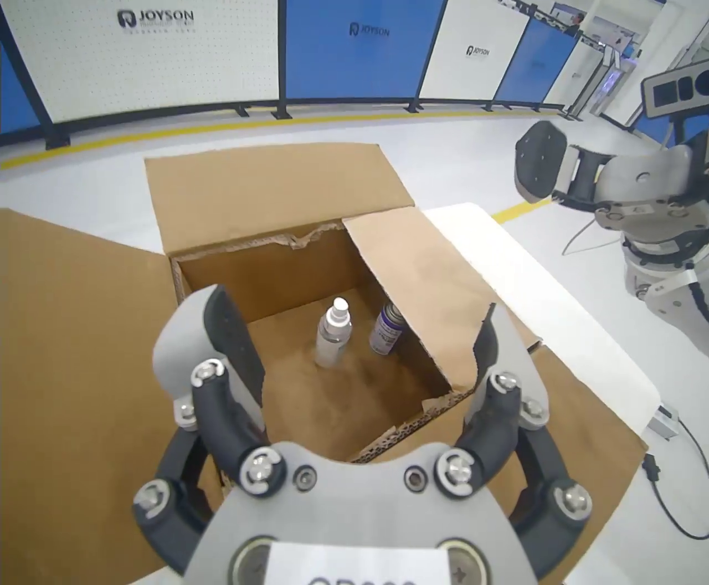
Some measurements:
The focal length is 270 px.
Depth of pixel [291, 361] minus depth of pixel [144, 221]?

Approximately -85.6 cm.

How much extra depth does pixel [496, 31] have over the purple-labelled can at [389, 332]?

Approximately 208.2 cm.

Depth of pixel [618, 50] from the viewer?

Approximately 317.4 cm.

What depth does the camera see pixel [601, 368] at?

Approximately 46.4 cm.

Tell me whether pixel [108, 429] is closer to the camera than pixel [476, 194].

Yes.

